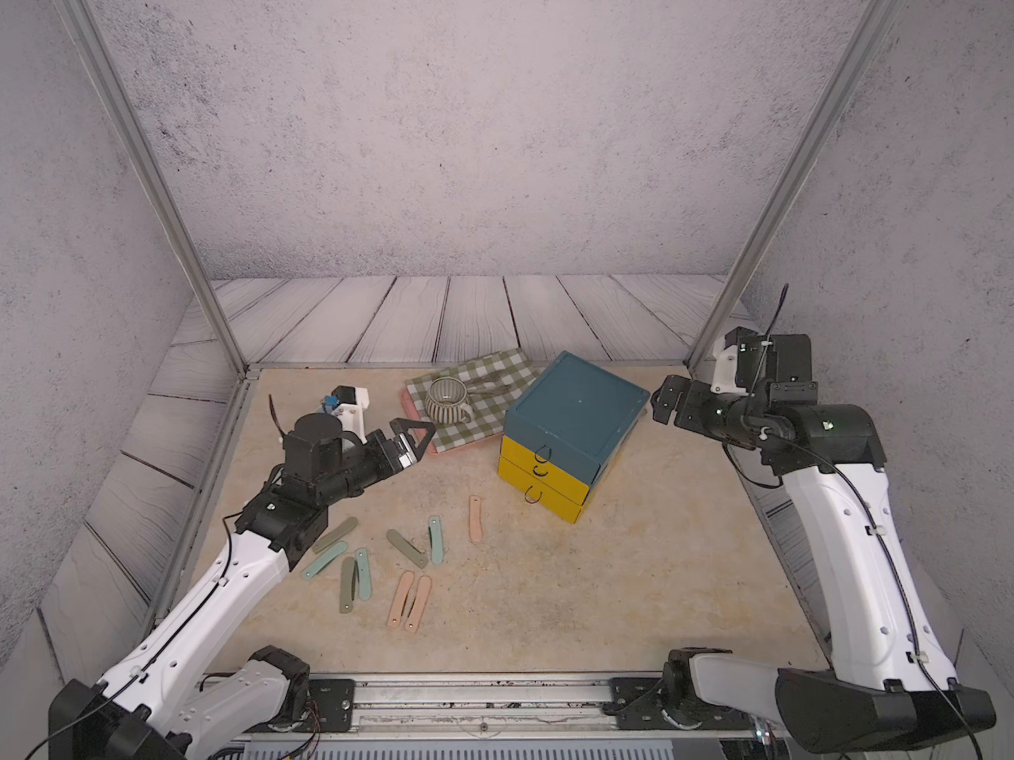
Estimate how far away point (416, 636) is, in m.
0.82
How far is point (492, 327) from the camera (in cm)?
119.3
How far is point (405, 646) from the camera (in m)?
0.81
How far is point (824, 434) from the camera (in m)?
0.44
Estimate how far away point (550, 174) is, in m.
0.91
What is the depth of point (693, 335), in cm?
120.3
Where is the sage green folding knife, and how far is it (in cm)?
(349, 565), 89.2 cm
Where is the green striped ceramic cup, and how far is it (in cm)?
(445, 403), 106.1 cm
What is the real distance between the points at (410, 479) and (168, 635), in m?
0.61
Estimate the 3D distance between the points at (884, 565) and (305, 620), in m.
0.79
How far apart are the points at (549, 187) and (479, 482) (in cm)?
60.8
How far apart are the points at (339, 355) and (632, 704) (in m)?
0.97
